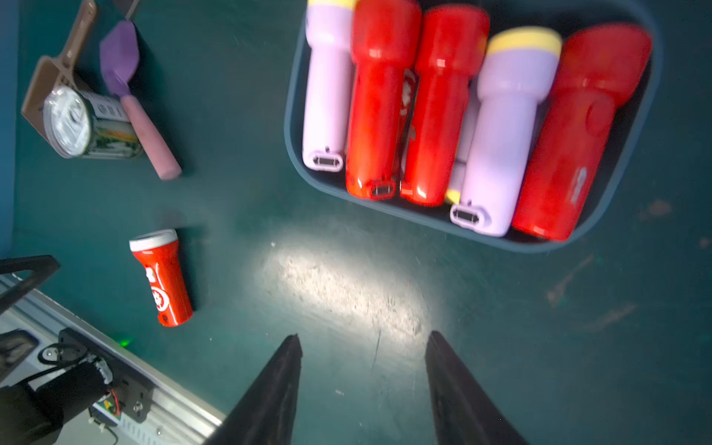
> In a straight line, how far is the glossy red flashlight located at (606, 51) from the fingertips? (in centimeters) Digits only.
21
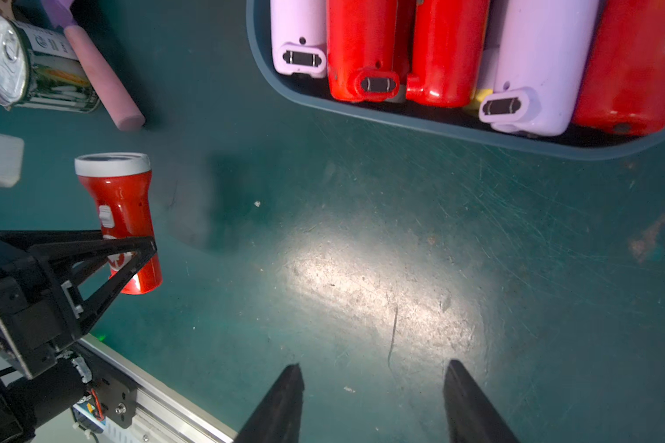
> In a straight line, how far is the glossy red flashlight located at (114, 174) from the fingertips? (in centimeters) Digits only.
26
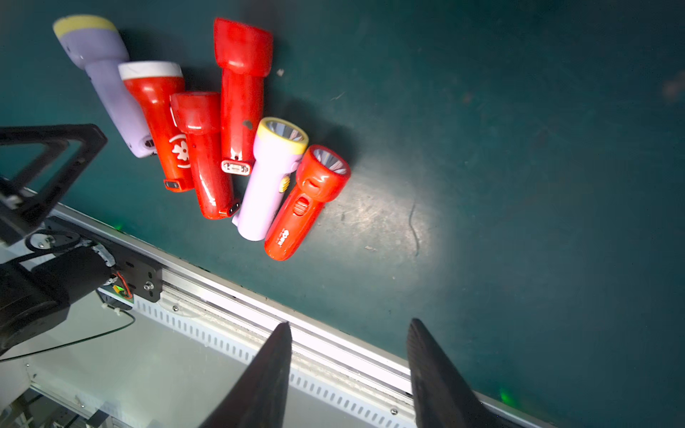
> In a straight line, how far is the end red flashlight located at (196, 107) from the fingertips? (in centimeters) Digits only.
22
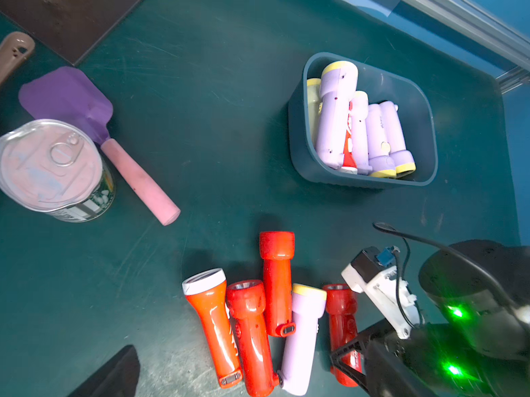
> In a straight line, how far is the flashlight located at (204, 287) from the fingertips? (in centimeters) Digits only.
15
